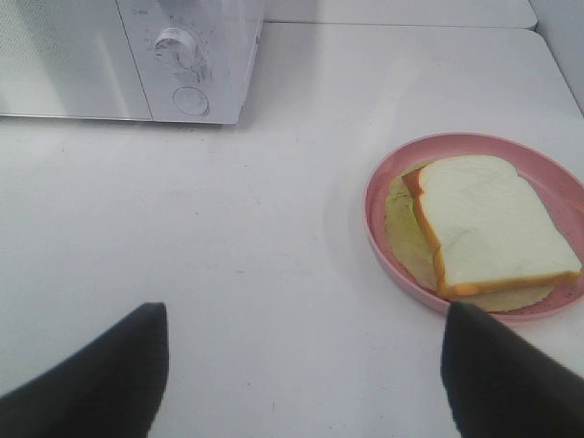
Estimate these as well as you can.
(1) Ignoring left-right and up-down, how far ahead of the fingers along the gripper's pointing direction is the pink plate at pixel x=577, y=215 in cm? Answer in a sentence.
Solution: Counting only the direction the gripper points, the pink plate is ahead of the jaw tips by 30.2 centimeters.
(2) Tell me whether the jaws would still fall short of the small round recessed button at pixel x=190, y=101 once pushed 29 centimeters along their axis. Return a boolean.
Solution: True
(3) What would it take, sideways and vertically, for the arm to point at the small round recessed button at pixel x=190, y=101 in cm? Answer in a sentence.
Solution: Pointing the fingers straight at the small round recessed button at pixel x=190, y=101 calls for a shift of 11.2 centimeters left and 0.2 centimeters up.
